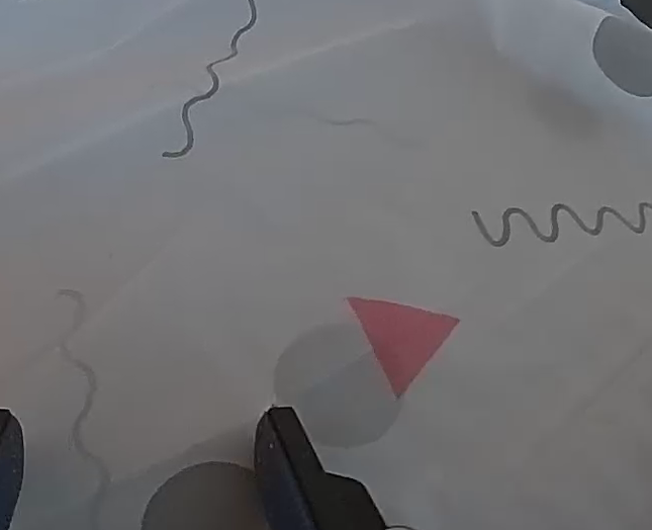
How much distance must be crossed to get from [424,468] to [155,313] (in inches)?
2.78

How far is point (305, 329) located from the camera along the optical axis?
0.471 ft

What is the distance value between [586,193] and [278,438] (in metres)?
0.131

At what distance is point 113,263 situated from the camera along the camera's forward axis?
0.146m

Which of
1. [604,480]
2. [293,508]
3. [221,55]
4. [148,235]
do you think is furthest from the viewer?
[221,55]

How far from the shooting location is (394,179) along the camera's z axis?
175 millimetres

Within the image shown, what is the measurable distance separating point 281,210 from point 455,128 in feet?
0.220

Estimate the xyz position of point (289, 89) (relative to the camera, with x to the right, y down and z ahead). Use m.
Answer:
(-0.010, -0.055, 0.190)

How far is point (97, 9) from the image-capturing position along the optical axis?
0.196m

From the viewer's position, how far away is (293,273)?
5.99 inches

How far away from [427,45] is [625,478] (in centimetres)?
15.3

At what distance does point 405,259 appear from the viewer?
160 millimetres

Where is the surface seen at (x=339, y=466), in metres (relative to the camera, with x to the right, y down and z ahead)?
(0.004, 0.041, 0.125)

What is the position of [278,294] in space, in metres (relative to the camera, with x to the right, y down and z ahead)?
(-0.011, 0.007, 0.148)

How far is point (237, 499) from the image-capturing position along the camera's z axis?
0.385ft

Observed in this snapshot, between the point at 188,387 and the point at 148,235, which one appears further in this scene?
the point at 148,235

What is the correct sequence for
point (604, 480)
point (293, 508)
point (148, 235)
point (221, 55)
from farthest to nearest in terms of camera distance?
point (221, 55)
point (148, 235)
point (604, 480)
point (293, 508)

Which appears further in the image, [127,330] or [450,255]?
[450,255]

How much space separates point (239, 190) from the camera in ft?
0.541

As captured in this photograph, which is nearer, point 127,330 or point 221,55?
point 127,330

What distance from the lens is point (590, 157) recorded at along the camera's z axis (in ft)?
0.640

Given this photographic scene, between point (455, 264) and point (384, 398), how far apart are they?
0.043 meters

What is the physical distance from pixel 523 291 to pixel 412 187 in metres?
0.043
